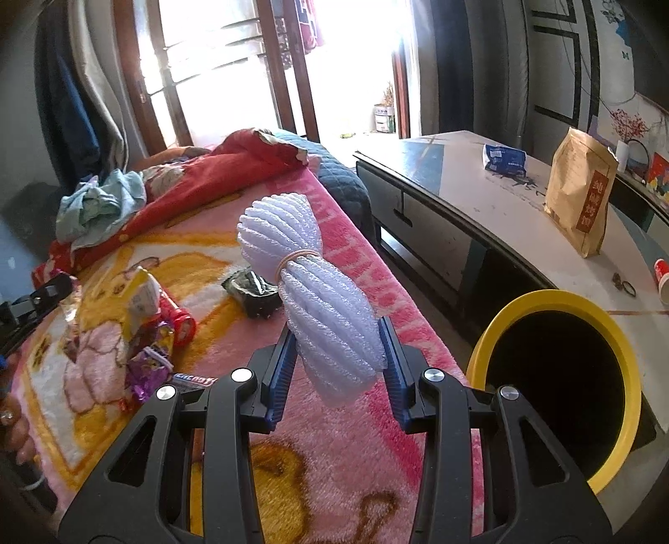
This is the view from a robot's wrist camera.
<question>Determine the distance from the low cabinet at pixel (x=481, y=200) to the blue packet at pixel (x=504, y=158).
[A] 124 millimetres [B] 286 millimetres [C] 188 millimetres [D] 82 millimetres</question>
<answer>B</answer>
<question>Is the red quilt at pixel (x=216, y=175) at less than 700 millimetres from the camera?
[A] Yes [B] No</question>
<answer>A</answer>
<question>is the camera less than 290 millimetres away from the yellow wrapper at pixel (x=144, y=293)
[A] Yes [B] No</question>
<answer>A</answer>
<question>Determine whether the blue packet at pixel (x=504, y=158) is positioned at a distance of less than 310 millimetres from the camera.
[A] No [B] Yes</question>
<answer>A</answer>
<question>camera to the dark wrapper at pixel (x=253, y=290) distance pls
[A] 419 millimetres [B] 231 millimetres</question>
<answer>B</answer>
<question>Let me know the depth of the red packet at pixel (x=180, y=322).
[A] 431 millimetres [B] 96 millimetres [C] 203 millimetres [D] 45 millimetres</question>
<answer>C</answer>
